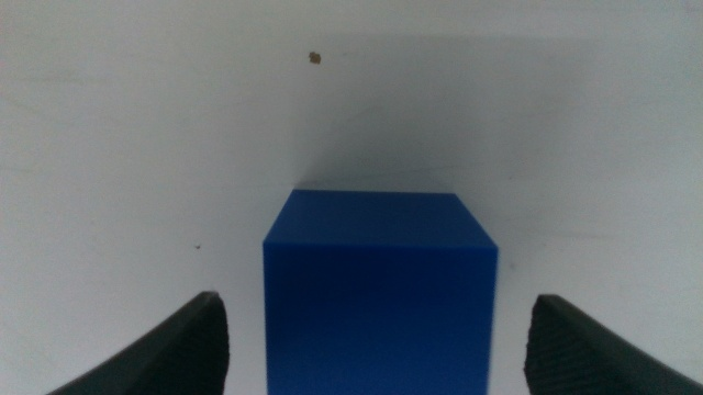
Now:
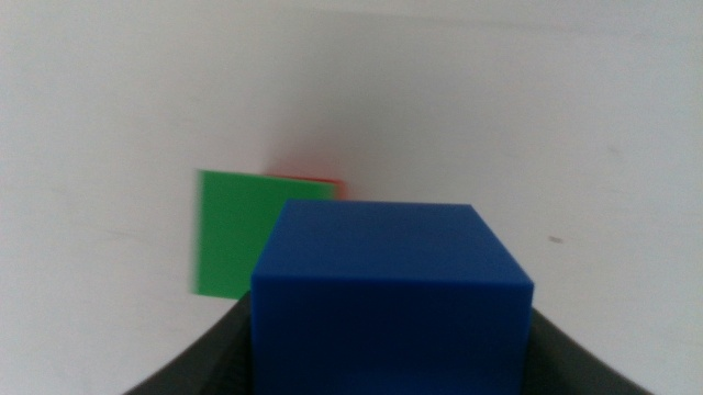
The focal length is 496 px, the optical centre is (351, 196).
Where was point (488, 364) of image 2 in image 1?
on the gripper
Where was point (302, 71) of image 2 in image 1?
out of view
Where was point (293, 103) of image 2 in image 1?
out of view
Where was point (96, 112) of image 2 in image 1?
out of view
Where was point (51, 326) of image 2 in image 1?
out of view
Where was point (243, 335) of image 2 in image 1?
on the gripper
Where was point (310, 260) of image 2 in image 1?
on the gripper
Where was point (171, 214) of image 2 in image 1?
out of view
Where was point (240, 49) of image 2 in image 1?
out of view
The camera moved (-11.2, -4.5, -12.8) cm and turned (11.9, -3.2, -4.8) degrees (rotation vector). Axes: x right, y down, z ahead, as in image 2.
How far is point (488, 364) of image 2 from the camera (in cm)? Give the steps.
In image 1: it moves with the camera, so can't triangulate
Estimated depth ≈ 9.5 cm
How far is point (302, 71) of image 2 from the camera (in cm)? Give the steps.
In image 1: out of view, so can't triangulate
Estimated depth ≈ 26.7 cm
